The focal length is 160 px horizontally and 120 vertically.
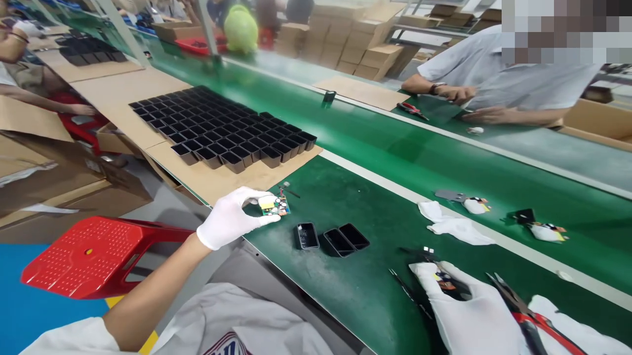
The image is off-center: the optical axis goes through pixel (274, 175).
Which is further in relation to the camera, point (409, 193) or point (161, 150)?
point (161, 150)

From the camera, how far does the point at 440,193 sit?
421 mm

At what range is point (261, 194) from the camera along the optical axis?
304 millimetres

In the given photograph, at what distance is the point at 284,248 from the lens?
1.093 feet

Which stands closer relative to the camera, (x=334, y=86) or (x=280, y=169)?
(x=280, y=169)

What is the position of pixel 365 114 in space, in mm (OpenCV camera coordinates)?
(368, -328, 666)

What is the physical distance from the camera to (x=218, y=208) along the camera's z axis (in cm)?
27.9

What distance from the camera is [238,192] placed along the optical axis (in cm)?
29.7

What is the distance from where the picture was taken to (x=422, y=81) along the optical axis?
78.9 cm

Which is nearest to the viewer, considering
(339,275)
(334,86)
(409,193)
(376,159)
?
(339,275)

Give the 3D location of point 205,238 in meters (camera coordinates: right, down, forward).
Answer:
(-0.108, 0.130, 0.257)

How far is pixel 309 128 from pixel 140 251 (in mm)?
887

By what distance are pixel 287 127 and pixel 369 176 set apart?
11.62 inches

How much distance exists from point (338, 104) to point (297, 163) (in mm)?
496

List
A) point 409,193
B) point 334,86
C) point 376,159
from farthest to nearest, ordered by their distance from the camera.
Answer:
point 334,86 → point 376,159 → point 409,193

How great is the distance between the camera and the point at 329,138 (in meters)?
0.615

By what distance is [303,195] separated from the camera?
40.1 centimetres

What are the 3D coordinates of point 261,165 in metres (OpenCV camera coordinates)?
(-0.038, -0.035, 0.450)

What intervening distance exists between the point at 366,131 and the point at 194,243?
0.689 meters

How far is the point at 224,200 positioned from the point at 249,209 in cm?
10.2

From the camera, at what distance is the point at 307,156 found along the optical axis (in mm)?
483

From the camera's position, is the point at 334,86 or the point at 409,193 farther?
the point at 334,86

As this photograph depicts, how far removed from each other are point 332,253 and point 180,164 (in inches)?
18.24
